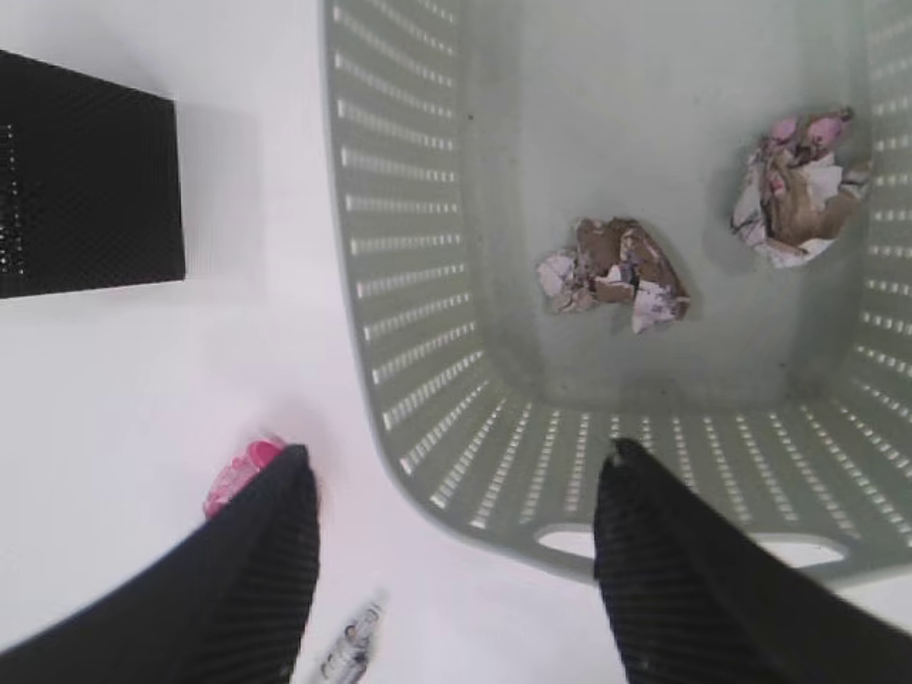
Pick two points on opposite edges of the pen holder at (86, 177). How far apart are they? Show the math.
Physical span ≈ 7.1 cm
Edge pixels: (99, 79), (99, 288)
Span in the image = 288 - 79 = 209 px
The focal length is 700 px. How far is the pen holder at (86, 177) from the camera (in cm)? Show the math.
Depth = focal length · physical span / span in the image = 700 · 7.1 / 209 = 23.8 cm
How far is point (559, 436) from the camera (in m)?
0.228
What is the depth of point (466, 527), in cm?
17.0
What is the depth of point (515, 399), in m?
0.248
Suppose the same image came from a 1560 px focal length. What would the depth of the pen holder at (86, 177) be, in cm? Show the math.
Depth = focal length · physical span / span in the image = 1560 · 7.1 / 209 = 53.0 cm
